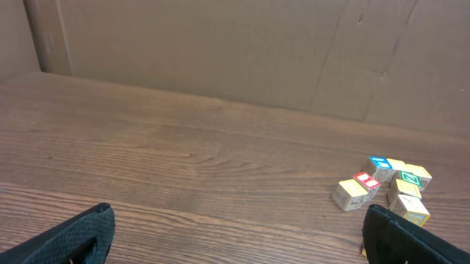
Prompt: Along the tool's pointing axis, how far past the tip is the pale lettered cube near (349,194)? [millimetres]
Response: 181 millimetres

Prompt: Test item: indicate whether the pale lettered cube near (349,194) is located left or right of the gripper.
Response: Right

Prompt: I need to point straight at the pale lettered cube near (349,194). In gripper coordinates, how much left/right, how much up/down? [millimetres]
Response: 154 millimetres right and 145 millimetres down

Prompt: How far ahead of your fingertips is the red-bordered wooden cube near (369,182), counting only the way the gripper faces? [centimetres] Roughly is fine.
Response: 21 centimetres

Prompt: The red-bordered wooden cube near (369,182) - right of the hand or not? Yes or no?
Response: Yes

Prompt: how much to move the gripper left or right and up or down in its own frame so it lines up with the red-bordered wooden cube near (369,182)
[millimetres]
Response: 196 millimetres right and 147 millimetres down

